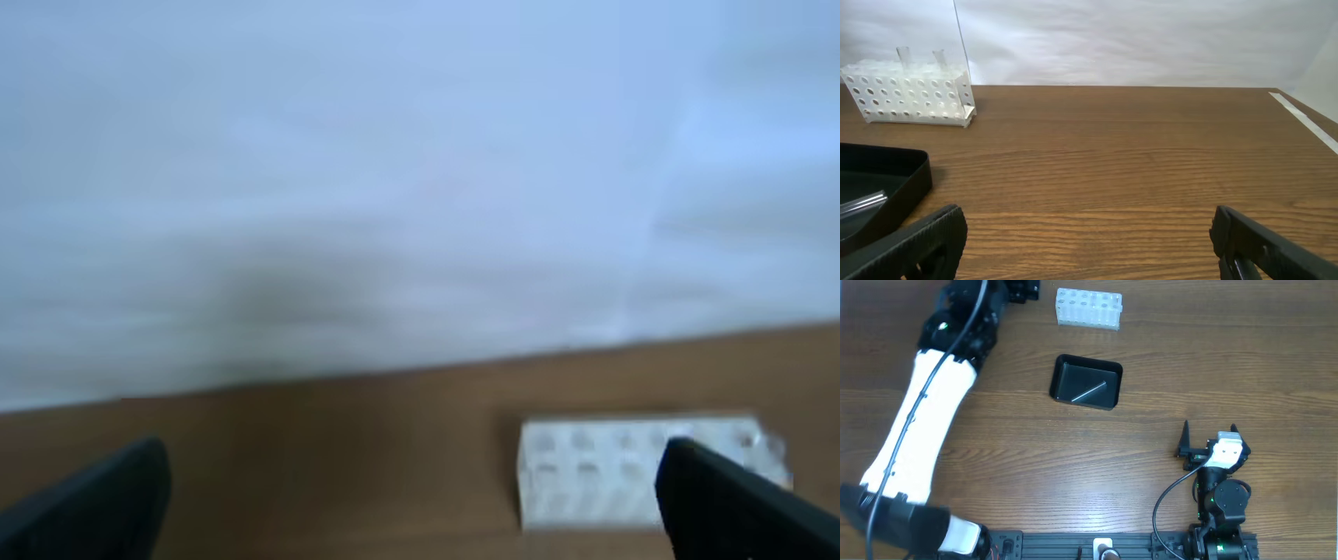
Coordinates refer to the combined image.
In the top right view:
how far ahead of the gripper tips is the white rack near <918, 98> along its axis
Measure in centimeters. 30.0
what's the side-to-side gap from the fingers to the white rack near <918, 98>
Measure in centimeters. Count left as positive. 30.1
